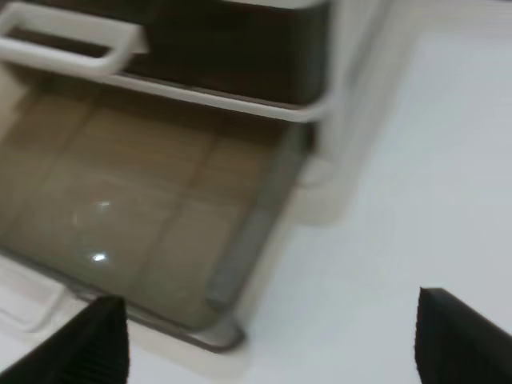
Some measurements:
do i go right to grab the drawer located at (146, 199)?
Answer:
no
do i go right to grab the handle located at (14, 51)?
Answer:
no
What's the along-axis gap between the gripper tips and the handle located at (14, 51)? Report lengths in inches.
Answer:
roughly 11.6 inches
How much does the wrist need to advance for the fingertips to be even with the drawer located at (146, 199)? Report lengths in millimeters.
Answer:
roughly 267 millimeters
